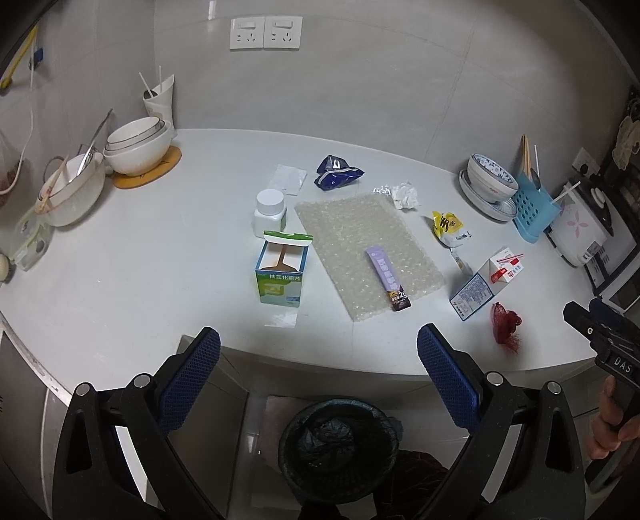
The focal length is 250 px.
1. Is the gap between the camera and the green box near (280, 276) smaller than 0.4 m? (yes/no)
Yes.
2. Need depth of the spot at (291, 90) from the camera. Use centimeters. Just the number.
48.6
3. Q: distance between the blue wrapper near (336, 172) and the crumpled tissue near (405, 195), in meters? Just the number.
0.137
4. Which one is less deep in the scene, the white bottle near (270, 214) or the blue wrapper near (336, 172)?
white bottle
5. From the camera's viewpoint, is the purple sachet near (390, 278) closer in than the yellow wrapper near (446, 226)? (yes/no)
Yes.
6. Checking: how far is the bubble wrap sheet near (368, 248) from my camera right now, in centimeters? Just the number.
35.5
